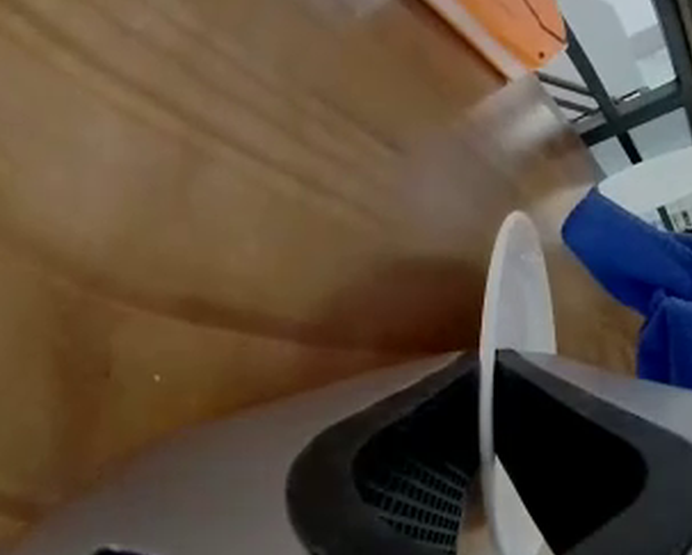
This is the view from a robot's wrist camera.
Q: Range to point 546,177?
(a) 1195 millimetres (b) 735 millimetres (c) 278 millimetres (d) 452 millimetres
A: (c)
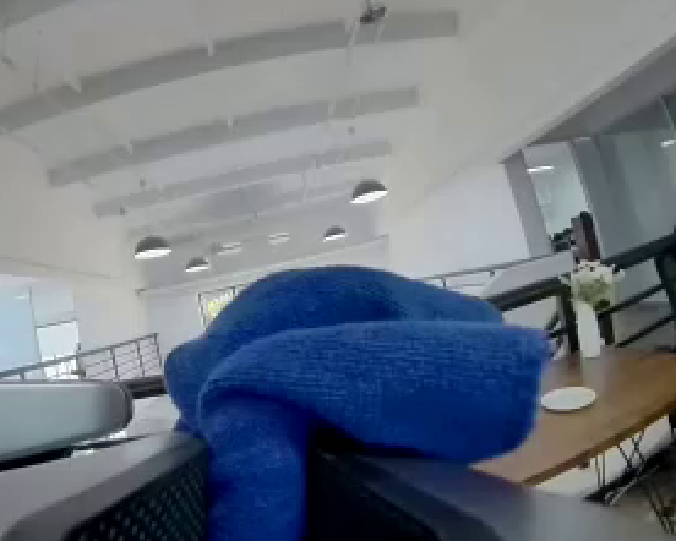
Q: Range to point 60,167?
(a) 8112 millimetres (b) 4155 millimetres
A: (b)
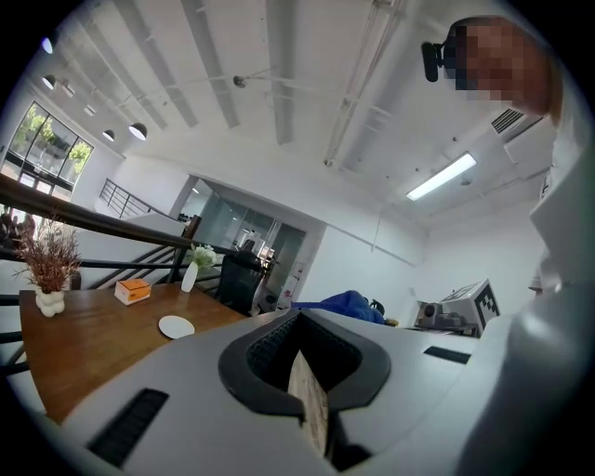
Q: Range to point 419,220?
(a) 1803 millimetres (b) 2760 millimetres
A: (b)
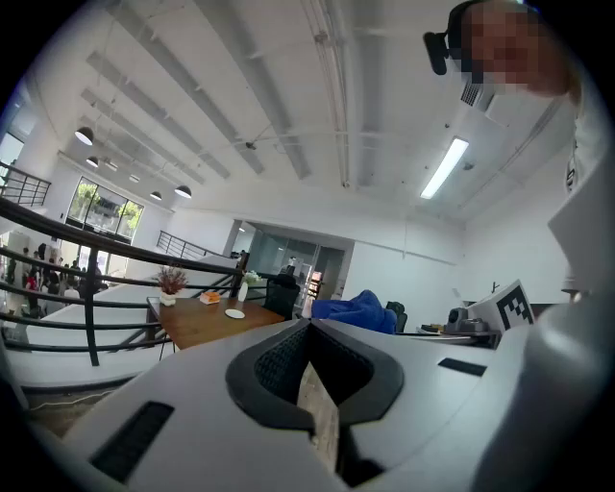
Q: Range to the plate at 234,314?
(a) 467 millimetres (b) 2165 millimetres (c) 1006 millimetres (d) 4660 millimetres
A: (c)
